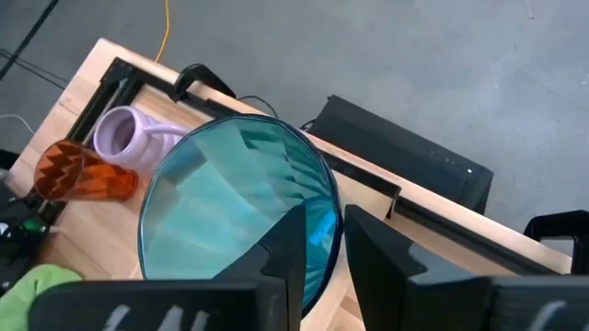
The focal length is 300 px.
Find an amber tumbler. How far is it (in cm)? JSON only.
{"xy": [75, 176], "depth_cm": 44.0}
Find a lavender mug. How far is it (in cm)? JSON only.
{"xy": [135, 139], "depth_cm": 40.1}
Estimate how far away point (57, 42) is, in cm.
199.6
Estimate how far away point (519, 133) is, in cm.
111.1
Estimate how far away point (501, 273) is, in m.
0.338
